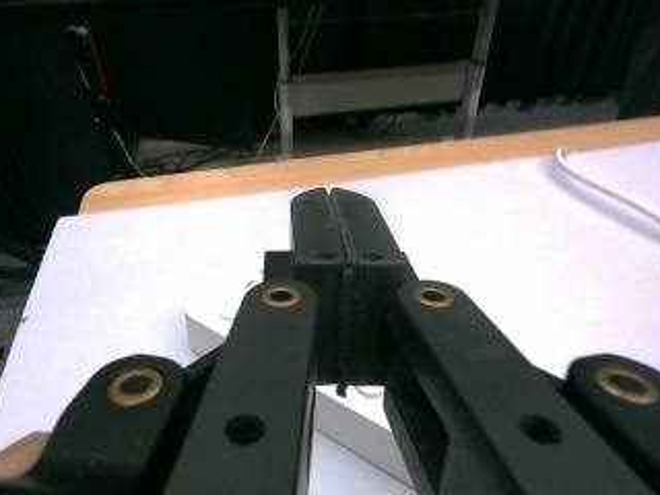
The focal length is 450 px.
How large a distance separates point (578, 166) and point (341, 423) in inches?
15.25

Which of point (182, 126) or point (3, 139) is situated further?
point (182, 126)

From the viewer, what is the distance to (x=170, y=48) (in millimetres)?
1874

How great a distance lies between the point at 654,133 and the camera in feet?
1.898

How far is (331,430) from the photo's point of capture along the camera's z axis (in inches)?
8.37

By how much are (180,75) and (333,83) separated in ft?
2.327

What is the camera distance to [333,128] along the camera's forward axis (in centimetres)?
240.6

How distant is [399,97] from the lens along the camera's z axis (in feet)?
6.092

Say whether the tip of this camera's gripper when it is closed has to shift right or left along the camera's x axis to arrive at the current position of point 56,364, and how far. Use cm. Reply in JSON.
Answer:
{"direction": "left", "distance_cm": 16.0}

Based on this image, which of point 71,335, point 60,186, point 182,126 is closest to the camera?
point 71,335

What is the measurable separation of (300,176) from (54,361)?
1.001ft

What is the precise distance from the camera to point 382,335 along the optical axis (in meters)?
0.088

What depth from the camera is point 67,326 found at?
0.272m

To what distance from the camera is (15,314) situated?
1209mm

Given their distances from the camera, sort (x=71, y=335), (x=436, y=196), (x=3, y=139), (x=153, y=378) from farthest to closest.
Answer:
1. (x=3, y=139)
2. (x=436, y=196)
3. (x=71, y=335)
4. (x=153, y=378)

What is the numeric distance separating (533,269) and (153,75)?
6.593 feet

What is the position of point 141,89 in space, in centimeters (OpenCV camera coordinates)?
(-85.4, -71.4, 196.1)

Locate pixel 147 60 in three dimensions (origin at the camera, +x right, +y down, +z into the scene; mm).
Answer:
(-797, -816, 1894)

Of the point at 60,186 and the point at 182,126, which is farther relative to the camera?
the point at 182,126

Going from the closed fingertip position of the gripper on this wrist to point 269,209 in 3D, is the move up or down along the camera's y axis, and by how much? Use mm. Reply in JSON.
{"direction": "up", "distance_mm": 36}

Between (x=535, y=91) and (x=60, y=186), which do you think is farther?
(x=535, y=91)

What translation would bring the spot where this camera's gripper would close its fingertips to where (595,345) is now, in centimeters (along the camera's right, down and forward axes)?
(15.3, 5.5, 16.1)

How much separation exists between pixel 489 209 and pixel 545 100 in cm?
259.0

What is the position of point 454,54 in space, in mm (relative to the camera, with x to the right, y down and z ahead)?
(617, -961, 2272)

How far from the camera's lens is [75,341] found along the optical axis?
0.863 feet

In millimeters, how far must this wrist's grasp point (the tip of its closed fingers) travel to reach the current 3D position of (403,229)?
263

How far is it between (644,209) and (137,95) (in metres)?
2.066
